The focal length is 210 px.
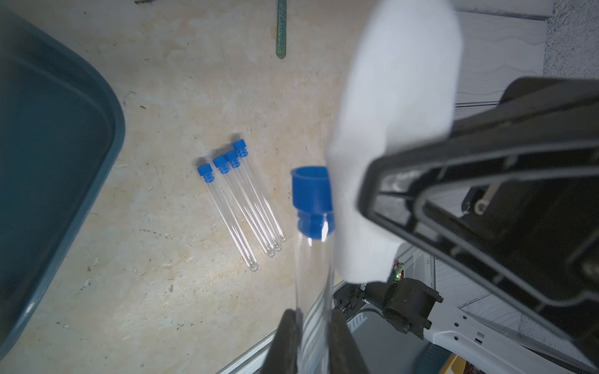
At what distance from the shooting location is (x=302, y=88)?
0.337m

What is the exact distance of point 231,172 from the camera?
0.285m

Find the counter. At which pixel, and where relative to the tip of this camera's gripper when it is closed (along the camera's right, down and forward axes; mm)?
(194, 81), offset (-133, -180, 154)

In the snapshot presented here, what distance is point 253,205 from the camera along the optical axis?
309 millimetres

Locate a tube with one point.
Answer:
(313, 262)

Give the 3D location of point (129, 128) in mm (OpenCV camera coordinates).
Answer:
(-186, -68, 220)

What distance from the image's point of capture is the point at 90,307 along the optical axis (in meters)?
0.216

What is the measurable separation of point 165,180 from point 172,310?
15.2 cm

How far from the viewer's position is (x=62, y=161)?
193 millimetres

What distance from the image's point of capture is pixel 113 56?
0.207 metres

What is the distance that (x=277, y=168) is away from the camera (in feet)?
1.067

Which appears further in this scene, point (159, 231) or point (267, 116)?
point (267, 116)

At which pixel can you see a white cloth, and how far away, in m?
[398, 113], 0.045 m

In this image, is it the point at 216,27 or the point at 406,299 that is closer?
the point at 216,27

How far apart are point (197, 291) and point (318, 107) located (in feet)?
1.048

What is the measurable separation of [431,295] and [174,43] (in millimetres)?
496

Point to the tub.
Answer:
(48, 162)

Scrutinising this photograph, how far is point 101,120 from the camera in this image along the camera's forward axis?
205mm

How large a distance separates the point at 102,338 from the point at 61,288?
0.213 feet

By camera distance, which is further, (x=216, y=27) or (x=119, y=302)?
(x=216, y=27)

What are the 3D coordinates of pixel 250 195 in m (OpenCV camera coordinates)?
(-0.081, -0.003, 0.304)
